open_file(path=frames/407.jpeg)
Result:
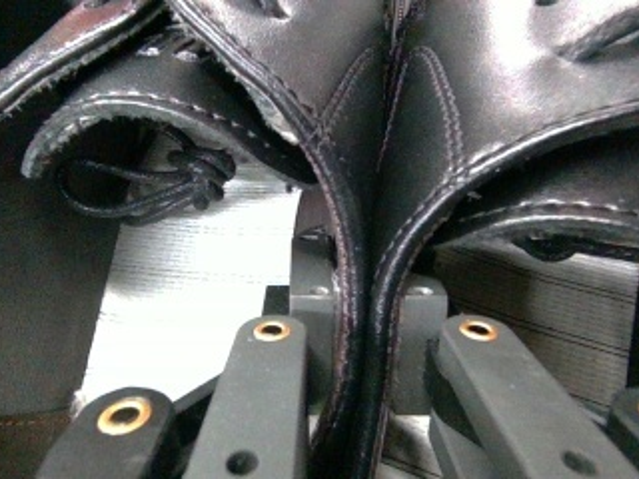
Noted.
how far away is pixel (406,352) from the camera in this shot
3.2 inches.
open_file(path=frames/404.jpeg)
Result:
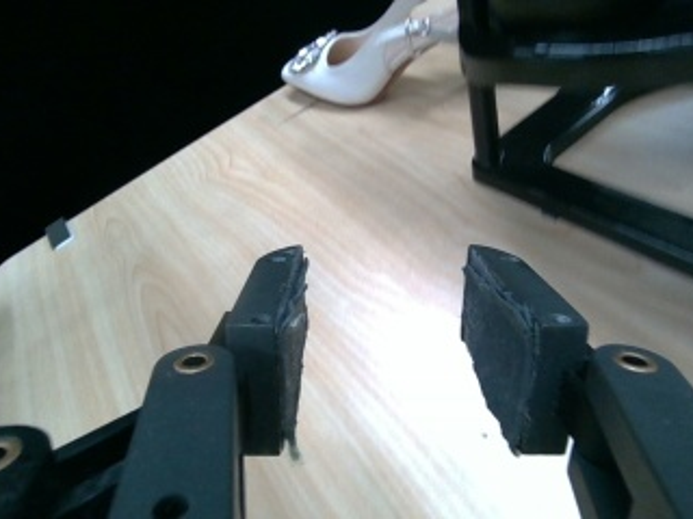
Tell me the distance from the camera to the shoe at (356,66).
16.5 inches.
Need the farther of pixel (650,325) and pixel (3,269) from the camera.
Pixel (3,269).
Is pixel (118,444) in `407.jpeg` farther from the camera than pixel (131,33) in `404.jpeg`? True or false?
False.
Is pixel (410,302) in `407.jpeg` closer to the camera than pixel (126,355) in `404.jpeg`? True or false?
True.
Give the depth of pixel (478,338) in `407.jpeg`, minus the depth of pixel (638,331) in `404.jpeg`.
-5.8 inches.
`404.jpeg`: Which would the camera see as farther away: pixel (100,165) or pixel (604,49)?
Pixel (100,165).
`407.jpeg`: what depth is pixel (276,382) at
2.4 inches.
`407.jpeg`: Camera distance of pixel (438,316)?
3.1 inches.
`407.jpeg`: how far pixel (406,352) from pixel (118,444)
2.0 inches.
